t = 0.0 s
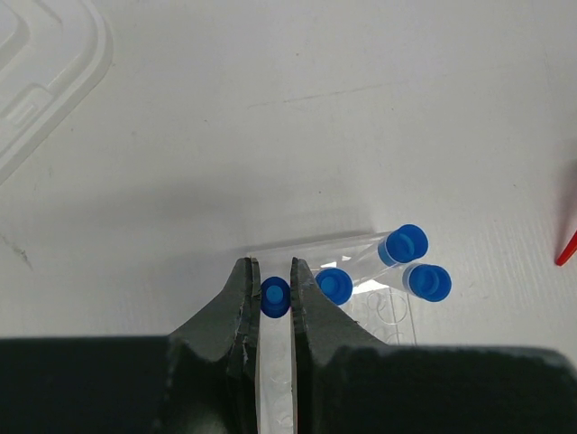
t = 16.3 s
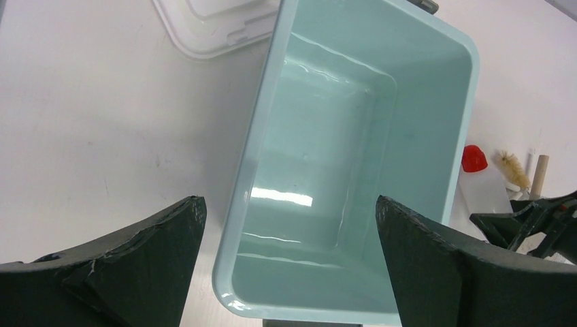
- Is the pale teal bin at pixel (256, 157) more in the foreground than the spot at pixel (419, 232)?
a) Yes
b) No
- b
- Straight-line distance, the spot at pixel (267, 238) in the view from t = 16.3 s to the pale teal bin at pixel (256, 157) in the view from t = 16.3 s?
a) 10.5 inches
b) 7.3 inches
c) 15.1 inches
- b
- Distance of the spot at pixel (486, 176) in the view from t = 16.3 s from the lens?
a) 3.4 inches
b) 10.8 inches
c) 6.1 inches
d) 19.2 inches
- d
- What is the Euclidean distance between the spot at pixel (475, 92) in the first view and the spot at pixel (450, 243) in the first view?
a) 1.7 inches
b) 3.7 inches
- b
